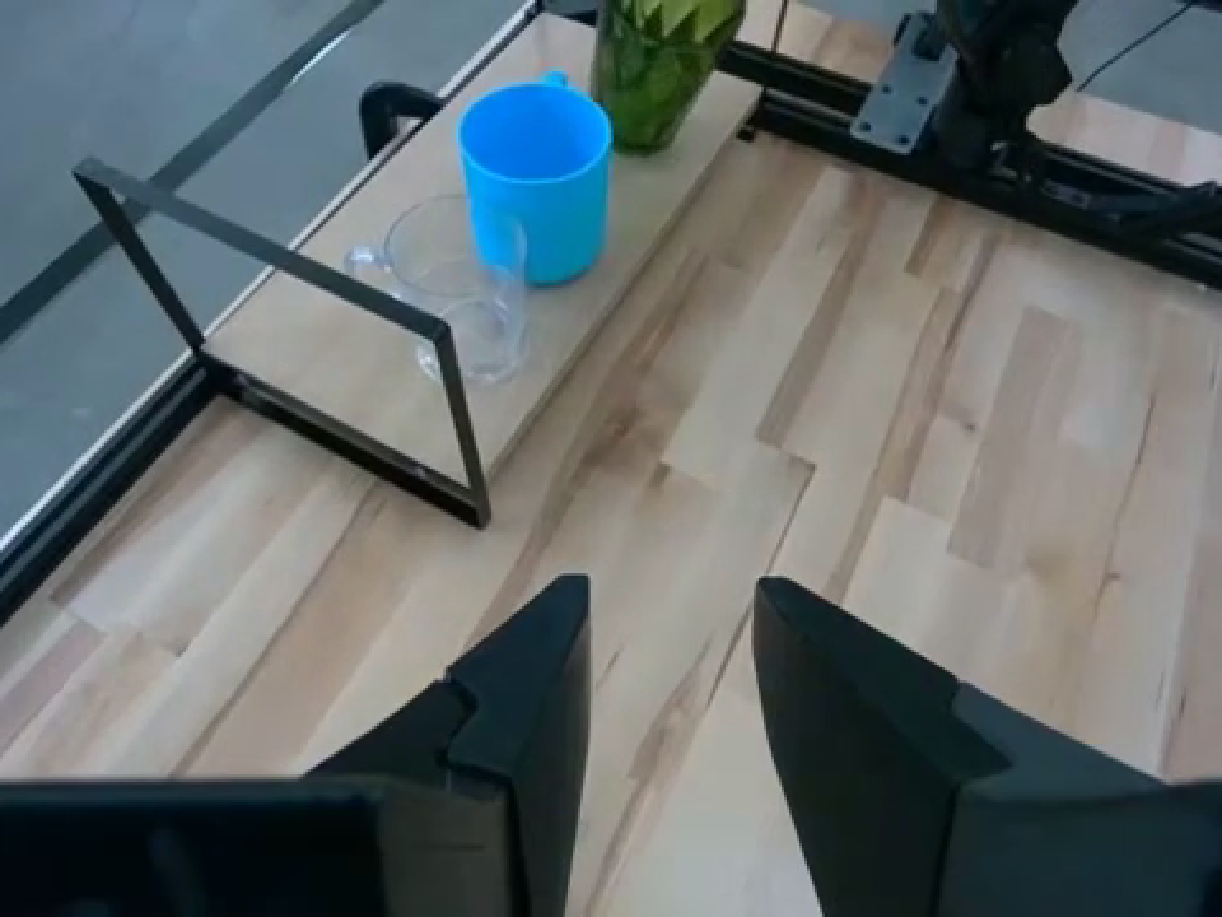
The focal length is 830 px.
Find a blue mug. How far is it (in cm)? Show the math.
Position in the image: (533, 128)
Edges: (526, 84), (559, 280)
Apparent size = √((559 − 526)² + (280 − 84)²) = 199 px
Physical size ≈ 12.4 cm
Depth = focal length × physical size ÷ apparent size = 830 × 12.4 ÷ 199 = 51.7 cm
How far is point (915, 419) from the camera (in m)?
0.562
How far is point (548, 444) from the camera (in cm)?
54.5
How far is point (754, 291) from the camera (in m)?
0.617
